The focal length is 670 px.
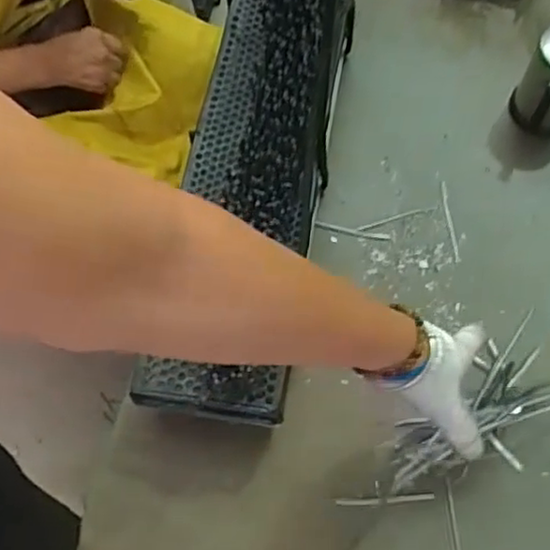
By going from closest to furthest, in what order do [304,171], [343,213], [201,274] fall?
[201,274], [304,171], [343,213]

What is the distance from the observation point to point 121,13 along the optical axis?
0.988 meters

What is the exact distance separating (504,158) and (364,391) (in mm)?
361

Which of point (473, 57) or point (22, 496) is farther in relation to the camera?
point (473, 57)

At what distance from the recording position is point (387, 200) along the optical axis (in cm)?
81.1

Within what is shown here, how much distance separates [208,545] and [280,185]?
385mm

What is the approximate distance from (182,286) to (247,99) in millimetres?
505

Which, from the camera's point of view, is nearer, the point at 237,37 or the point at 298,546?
the point at 298,546

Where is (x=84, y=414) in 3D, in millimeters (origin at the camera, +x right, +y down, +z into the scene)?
(-373, 275, 1321)

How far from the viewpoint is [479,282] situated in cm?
77.7

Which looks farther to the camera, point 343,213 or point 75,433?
point 75,433

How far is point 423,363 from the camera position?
1.475 ft

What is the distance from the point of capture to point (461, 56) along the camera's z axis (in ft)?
3.026

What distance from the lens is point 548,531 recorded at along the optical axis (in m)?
0.666

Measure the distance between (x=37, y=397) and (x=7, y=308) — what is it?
116.8 cm

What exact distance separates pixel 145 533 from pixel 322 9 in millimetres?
632

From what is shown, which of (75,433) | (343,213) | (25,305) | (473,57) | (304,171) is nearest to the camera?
(25,305)

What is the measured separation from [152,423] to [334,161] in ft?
1.278

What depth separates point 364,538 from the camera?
680 mm

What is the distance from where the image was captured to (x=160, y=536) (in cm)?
70.1

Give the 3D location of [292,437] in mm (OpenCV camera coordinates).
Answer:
(20, 178, 724)

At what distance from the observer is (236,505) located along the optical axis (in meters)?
0.705

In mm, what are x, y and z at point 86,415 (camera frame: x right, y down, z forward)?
(-370, 277, 1321)
